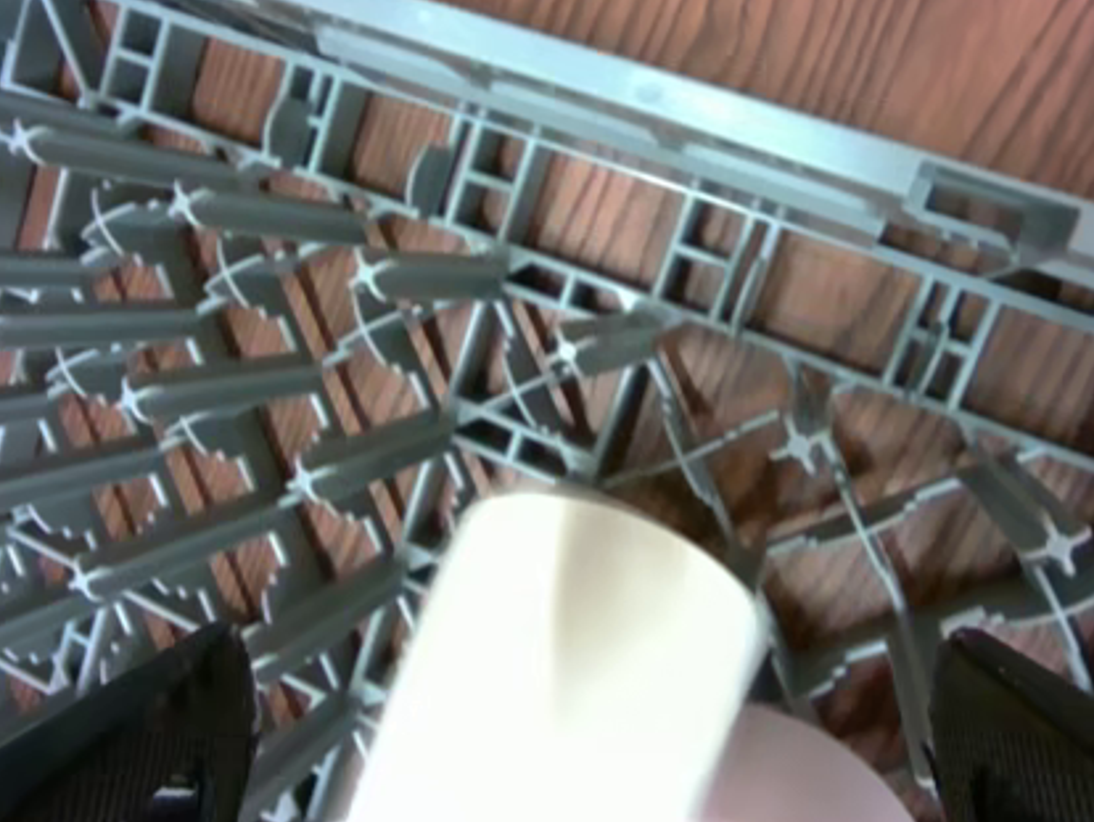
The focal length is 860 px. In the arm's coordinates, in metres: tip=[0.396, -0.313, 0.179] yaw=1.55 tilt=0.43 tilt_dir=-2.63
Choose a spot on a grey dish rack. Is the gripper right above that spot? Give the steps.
Grey dish rack: pixel (862, 284)
Going straight down, the gripper lands at: (661, 545)
Gap right in the picture ≈ 0.040 m
Gap up in the picture ≈ 0.048 m
Picture right, in the arm's axes = (cos(yaw), sin(yaw)) = (cos(1.55), sin(1.55)) = (0.021, 1.000)
Picture up, in the arm's axes = (-sin(yaw), cos(yaw)) = (-1.000, 0.021)
Move = gap right · picture right + gap up · picture up = 0.040 · (0.021, 1.000) + 0.048 · (-1.000, 0.021) = (-0.047, 0.041) m
Target = tip + move = (0.396, -0.313) + (-0.047, 0.041) = (0.349, -0.272) m
Distance to move = √((-0.047)² + 0.041²) = 0.062 m
Lined up (within 0.02 m)? 0.062 ≥ 0.02, so no
